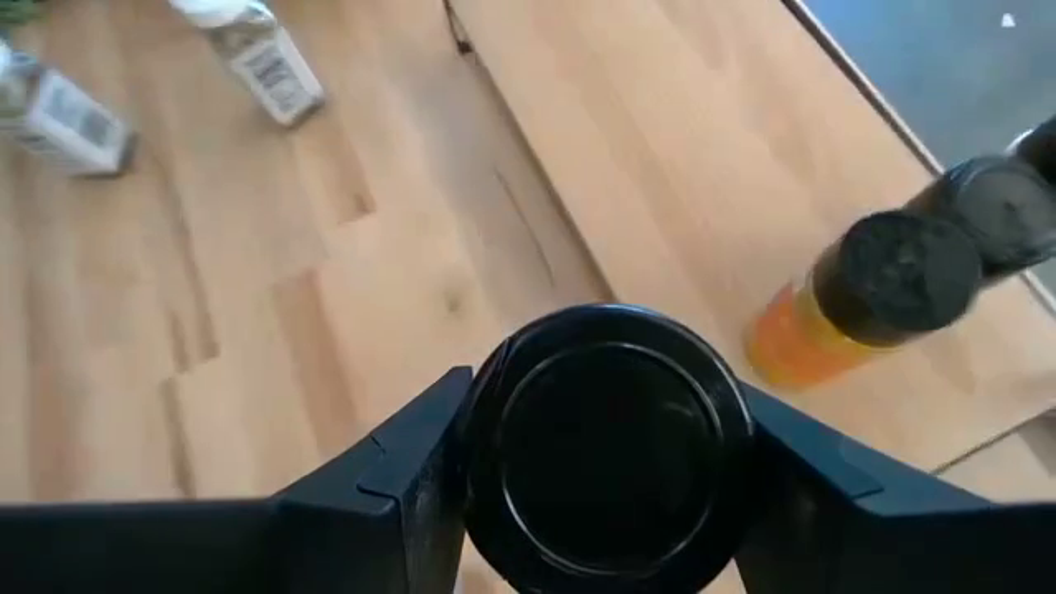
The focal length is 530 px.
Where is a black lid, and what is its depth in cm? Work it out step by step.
Location: (606, 434)
Endpoints: (467, 448), (748, 448)
Span in the image = 748 - 467 = 281 px
Actual span ≈ 4.2 cm
Depth = focal length × actual span / span in the image = 530 × 4.2 / 281 = 7.9 cm
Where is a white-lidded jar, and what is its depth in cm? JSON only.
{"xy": [243, 30], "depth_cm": 33.0}
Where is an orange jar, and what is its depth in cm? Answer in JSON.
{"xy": [888, 287], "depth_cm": 17.6}
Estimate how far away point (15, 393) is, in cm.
35.4
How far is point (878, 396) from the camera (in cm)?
27.0
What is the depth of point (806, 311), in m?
0.209
